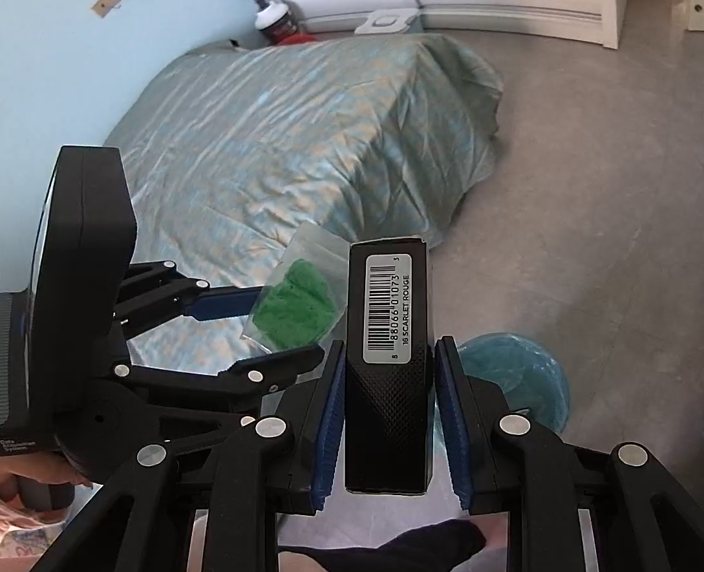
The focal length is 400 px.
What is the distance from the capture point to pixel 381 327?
0.377 feet

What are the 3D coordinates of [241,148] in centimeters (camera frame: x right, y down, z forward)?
(-26.6, -31.6, 87.7)

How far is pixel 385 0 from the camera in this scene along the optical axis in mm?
1447

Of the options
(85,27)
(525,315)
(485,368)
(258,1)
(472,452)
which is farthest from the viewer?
(258,1)

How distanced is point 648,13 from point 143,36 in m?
2.257

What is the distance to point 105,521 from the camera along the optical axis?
0.052 metres

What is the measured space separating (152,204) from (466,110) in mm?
863

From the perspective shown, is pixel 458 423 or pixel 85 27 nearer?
pixel 458 423

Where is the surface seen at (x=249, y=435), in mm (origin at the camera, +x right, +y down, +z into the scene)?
(-21, 31, 76)

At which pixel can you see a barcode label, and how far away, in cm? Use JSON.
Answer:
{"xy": [386, 350], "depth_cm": 11.3}

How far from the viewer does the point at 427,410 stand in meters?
0.107

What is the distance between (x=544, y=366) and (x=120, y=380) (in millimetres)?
660

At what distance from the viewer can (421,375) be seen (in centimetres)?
10.9

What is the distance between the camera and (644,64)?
86.4 cm

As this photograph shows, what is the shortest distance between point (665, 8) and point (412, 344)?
171.5cm

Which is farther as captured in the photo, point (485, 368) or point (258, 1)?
point (258, 1)

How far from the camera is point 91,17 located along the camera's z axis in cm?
125.7

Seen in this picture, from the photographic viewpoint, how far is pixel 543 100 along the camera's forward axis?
1000 millimetres
